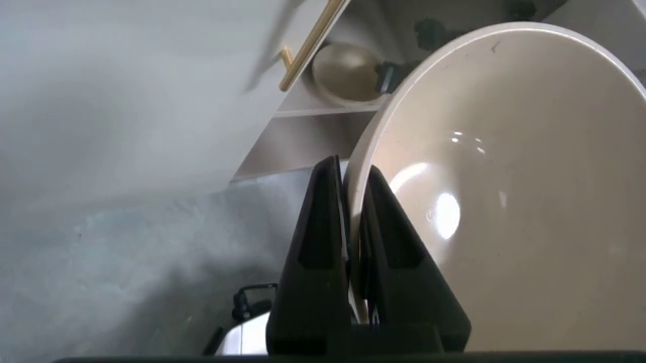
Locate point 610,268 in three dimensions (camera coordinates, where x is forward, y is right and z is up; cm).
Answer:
(14.6, 12.9, -3.7)

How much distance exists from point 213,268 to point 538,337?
0.69 meters

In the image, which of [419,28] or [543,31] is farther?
[419,28]

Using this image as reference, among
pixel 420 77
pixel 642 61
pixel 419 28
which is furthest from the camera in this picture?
pixel 419 28

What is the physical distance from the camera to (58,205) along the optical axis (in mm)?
488

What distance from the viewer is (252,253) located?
31.38 inches

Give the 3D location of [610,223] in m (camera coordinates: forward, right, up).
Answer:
(0.147, 0.131, -0.017)

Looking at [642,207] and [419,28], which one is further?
[419,28]

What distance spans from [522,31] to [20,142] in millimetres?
394

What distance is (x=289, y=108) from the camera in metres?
0.52

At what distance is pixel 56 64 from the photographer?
0.23 meters

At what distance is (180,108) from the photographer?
0.35 m

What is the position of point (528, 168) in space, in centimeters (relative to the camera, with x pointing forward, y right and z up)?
(16.5, 10.4, 0.9)

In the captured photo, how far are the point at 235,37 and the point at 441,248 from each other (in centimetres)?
22.5

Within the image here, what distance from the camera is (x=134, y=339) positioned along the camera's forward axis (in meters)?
0.63

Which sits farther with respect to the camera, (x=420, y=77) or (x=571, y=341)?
(x=571, y=341)

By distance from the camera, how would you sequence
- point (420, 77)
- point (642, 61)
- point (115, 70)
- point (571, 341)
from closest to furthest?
1. point (420, 77)
2. point (571, 341)
3. point (115, 70)
4. point (642, 61)

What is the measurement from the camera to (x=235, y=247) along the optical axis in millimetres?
780

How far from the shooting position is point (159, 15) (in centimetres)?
21.8

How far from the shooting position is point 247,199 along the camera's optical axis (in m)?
0.83

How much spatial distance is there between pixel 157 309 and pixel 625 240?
2.416 ft

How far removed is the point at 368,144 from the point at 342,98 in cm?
50.2

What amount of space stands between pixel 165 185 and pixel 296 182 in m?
0.40
